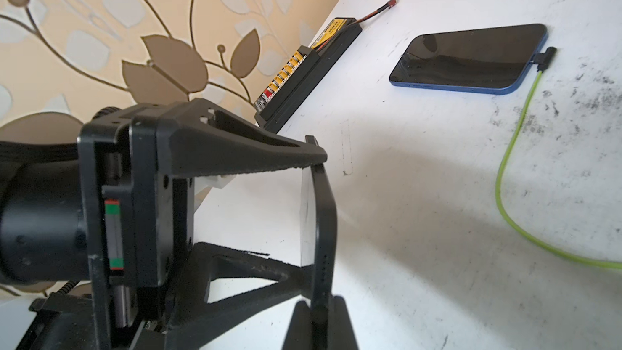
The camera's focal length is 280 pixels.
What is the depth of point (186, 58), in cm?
59.7
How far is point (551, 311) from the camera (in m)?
0.15
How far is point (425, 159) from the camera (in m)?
0.27
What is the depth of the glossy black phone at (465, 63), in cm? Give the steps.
Actual size ≈ 14.7 cm
Edge pixels: (392, 71), (531, 57)
Size in the image = √((531 - 392)² + (71 - 57)²) = 140 px
Depth = focal length × actual size / size in the image = 280 × 14.7 / 140 = 29.4 cm
